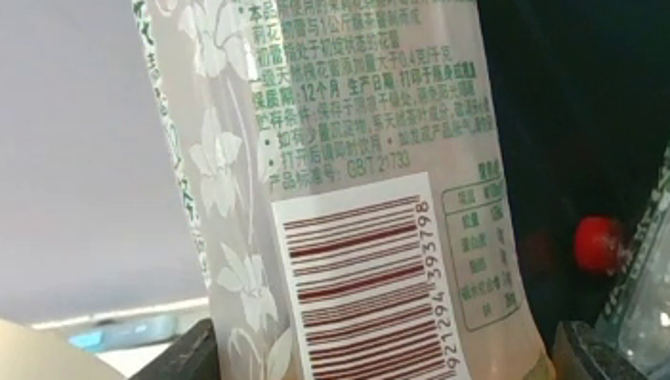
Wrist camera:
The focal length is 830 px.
The camera sees pixel 207,163 at a depth of 5 inches.
The estimated depth of the orange bottle at pixel 354,153 from the camera is 4 inches.
The actual distance between pixel 281,199 and pixel 340,375 is close to 1 inch.
In this image, the depth of pixel 501,287 is roughly 5 inches.
